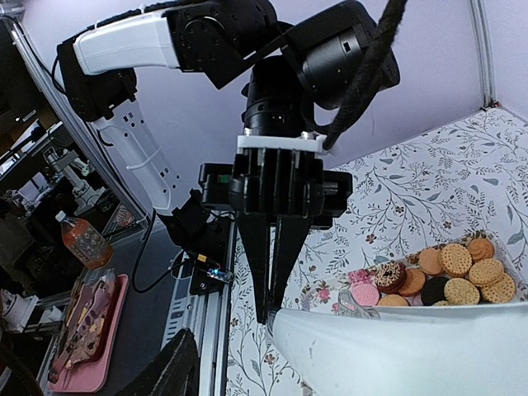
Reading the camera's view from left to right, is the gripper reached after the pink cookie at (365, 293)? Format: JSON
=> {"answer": "no"}
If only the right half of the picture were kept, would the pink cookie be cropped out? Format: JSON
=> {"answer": "no"}
